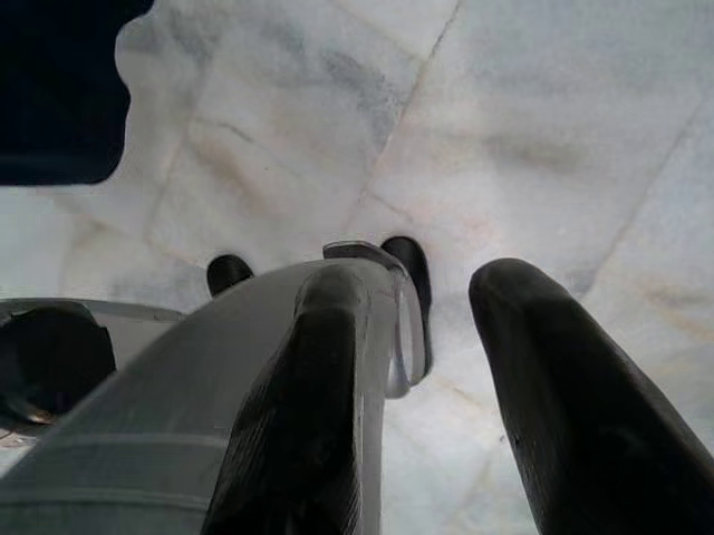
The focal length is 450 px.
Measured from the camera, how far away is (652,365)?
1.977ft

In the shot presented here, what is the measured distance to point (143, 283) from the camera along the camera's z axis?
2.222ft

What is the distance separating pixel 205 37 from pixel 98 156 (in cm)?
24.7

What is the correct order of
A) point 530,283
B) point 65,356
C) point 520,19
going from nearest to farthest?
point 530,283 → point 65,356 → point 520,19

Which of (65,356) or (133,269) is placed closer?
(65,356)

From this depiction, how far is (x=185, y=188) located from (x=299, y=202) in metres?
0.171

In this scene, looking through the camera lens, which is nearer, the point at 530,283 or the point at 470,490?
the point at 530,283

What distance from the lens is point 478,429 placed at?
62.3cm

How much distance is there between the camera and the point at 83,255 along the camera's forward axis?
687 millimetres

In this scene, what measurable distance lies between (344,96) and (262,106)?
11.5 centimetres

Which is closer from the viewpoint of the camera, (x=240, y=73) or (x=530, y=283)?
(x=530, y=283)

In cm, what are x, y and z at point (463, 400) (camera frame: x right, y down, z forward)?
(14.7, 19.2, 62.2)

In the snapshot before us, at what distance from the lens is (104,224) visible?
2.217 feet

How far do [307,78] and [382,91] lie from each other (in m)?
0.104

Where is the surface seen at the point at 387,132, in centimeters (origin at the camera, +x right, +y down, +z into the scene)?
(4.0, -17.5, 60.1)

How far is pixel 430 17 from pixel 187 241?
1.491 feet

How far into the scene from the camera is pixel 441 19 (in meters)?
0.577

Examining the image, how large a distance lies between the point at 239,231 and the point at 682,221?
0.589 metres

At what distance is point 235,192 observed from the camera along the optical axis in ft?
2.101

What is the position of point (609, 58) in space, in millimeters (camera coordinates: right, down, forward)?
(313, -254, 555)

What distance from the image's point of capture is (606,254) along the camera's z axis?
585 mm

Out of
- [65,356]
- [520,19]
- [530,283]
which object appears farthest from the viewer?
[520,19]

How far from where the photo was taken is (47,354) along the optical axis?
12.80 inches
